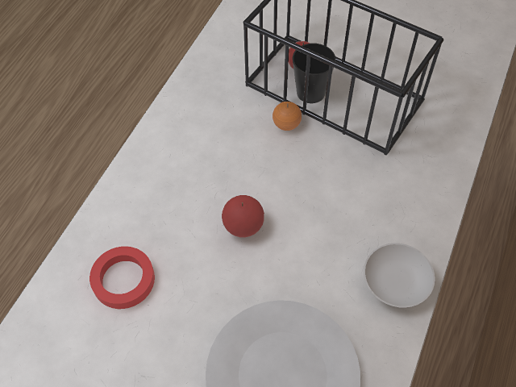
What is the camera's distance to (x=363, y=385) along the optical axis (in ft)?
3.429

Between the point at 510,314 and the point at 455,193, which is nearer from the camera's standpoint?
the point at 455,193

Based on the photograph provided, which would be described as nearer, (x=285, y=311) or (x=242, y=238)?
(x=285, y=311)

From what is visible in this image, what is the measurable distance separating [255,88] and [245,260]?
1.351 ft

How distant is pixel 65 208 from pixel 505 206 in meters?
1.512

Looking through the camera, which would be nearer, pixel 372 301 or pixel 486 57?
pixel 372 301

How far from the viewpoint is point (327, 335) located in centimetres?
108.0

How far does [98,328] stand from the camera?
1102 millimetres

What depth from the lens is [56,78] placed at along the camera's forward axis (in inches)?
99.12

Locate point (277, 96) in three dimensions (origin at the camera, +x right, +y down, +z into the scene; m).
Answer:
(0.042, -0.209, 1.365)

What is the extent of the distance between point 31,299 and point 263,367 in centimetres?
42.9

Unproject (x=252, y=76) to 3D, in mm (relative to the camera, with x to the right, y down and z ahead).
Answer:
(-12, -256, 1397)

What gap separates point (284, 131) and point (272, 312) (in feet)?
1.333

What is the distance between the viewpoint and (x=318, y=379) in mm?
1047

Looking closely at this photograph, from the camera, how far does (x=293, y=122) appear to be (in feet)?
4.242

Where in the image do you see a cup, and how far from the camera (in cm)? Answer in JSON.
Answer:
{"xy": [315, 67], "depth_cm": 136.7}

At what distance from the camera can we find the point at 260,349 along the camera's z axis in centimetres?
107.5

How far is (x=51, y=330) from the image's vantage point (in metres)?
1.101
